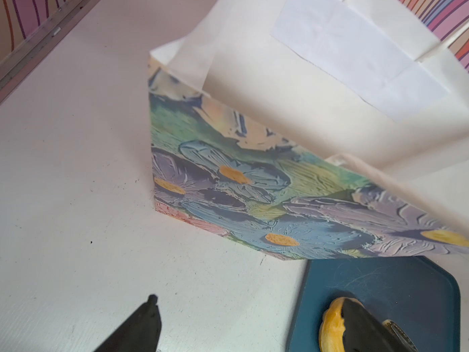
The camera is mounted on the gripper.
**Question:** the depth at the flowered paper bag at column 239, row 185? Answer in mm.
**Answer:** Approximately 131 millimeters.

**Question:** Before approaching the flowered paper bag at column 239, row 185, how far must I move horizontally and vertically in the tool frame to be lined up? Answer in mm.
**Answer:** Go 5 millimeters to the left and 30 millimeters up.

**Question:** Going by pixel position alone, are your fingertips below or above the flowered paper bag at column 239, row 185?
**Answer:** In the picture, the fingertips are below the flowered paper bag at column 239, row 185.

